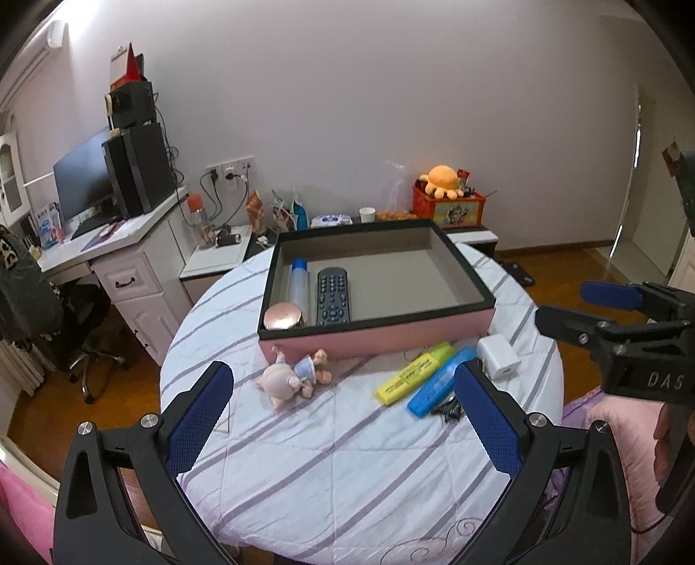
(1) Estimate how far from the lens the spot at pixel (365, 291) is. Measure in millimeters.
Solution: 396 mm
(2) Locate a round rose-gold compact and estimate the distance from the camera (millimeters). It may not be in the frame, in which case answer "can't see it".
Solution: (283, 316), 293 mm
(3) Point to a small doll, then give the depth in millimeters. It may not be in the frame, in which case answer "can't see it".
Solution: (296, 379), 250 mm
